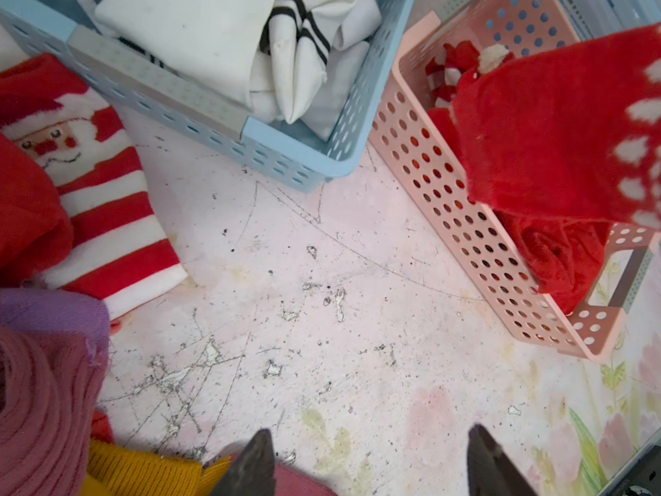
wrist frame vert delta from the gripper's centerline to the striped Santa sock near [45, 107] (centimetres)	up: 7
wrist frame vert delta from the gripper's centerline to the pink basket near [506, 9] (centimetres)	up: 14
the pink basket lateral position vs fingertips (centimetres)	right: 14
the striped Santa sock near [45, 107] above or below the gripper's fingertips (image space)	above
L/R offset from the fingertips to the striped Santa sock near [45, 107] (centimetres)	left: 20
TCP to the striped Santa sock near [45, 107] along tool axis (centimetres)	16
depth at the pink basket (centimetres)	35
